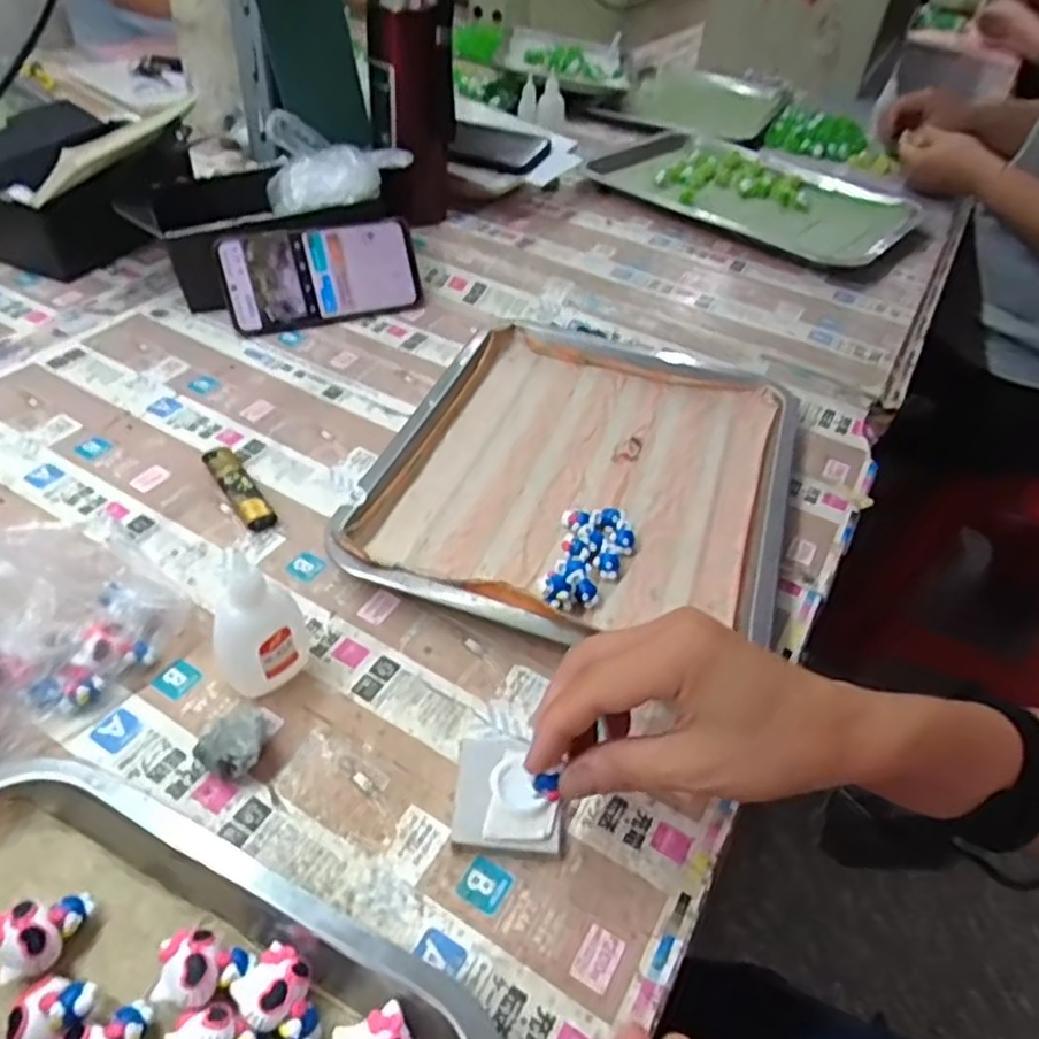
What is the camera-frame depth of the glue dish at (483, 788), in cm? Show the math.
Edge pixels: (505, 736), (505, 852)
Physical size across the view ≈ 5.4 cm
Size in the image = 852 − 736 = 116 px
Focal length ≈ 750 px
Distance from the camera = focal length × physical size / size in the image = 750 × 5.4 / 116 = 34.9 cm
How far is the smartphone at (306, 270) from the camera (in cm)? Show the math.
Edge pixels: (223, 289), (415, 255)
Physical size across the view ≈ 16.5 cm
Size in the image = √((415 − 223)² + (289 − 255)²) = 195 px
Distance from the camera = focal length × physical size / size in the image = 750 × 16.5 / 195 = 63.5 cm
